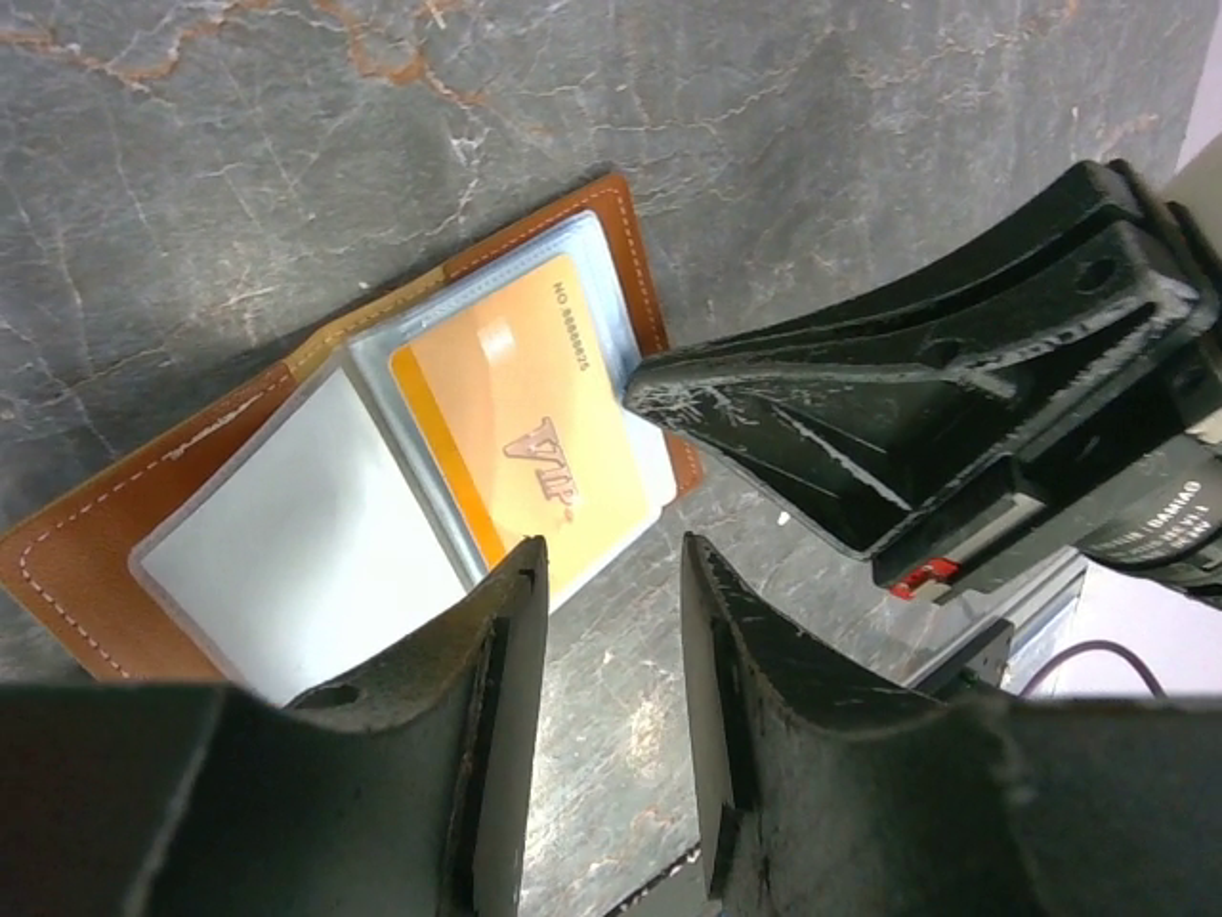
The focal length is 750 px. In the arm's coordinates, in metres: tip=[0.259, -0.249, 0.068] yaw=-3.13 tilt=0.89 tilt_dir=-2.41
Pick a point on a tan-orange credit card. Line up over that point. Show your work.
Tan-orange credit card: pixel (506, 390)
Going straight down, the gripper lands at: (474, 492)
Error right in the picture: about 0.009 m
Error up in the picture: about 0.024 m
Picture right, in the arm's axes = (cos(yaw), sin(yaw)) = (cos(-3.13), sin(-3.13)) = (-1.000, -0.012)
Picture up, in the arm's axes = (-sin(yaw), cos(yaw)) = (0.012, -1.000)
Move = error right * picture right + error up * picture up = 0.009 * (-1.000, -0.012) + 0.024 * (0.012, -1.000) = (-0.009, -0.024) m
Goal = tip + move = (0.259, -0.249) + (-0.009, -0.024) = (0.250, -0.273) m
Distance to move = sqrt((-0.009)^2 + (-0.024)^2) = 0.026 m
Lined up before the move (within 0.02 m)? 0.026 >= 0.02, so no
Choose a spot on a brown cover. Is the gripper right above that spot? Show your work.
Brown cover: pixel (65, 554)
Going straight down, the gripper lands at: (474, 492)
Error right in the picture: about -0.082 m
Error up in the picture: about 0.009 m (measured in the arm's xy plane; from this camera angle, the point appears below the landing spot)
Picture right, in the arm's axes = (cos(yaw), sin(yaw)) = (cos(-3.13), sin(-3.13)) = (-1.000, -0.012)
Picture up, in the arm's axes = (-sin(yaw), cos(yaw)) = (0.012, -1.000)
Move = error right * picture right + error up * picture up = -0.082 * (-1.000, -0.012) + 0.009 * (0.012, -1.000) = (0.082, -0.008) m
Goal = tip + move = (0.259, -0.249) + (0.082, -0.008) = (0.341, -0.257) m
Distance to move = sqrt(0.082^2 + (-0.008)^2) = 0.082 m
Lined up (within 0.02 m)? 0.082 >= 0.02, so no
